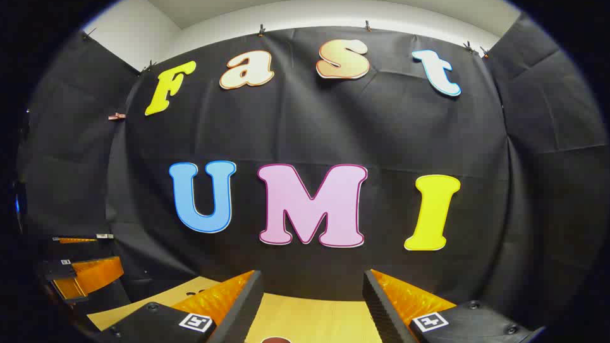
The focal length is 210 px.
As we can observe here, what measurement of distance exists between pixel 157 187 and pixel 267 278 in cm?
64.7

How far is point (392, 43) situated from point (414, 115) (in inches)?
15.81

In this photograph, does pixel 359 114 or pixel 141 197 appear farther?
pixel 141 197

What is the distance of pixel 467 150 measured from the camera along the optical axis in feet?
1.745

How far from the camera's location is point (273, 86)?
2.235ft

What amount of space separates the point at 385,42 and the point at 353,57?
184mm

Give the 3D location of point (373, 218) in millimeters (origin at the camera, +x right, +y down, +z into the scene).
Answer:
(212, 162, 593)

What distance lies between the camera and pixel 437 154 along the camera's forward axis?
55.8 centimetres

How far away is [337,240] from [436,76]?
2.616 feet

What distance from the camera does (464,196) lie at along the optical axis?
524mm

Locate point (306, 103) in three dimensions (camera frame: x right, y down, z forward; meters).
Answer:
(0.006, -0.259, 0.655)

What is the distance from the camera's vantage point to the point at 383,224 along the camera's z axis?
0.585 m

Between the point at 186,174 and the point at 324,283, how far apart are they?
70.4cm

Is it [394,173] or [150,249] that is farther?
[150,249]

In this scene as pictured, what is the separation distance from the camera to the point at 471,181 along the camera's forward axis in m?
0.520

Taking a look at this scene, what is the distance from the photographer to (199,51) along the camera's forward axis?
73.2 centimetres

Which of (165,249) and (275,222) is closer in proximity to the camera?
(275,222)

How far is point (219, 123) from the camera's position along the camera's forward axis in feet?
2.316

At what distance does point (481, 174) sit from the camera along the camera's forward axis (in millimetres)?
510

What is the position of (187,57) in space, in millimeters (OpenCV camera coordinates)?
(-587, -665, 740)

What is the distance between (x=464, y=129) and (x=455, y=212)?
32.9cm
